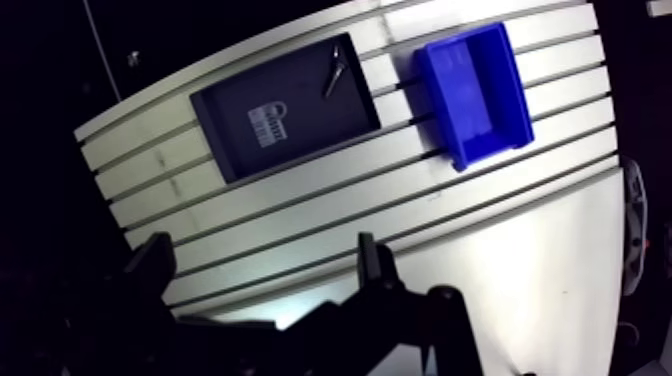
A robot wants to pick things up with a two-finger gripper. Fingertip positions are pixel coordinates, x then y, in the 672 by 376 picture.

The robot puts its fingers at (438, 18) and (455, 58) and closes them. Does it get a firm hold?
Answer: Yes

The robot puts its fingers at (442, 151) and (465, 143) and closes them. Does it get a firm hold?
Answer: No

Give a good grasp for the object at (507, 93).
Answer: [[483, 75], [523, 67]]

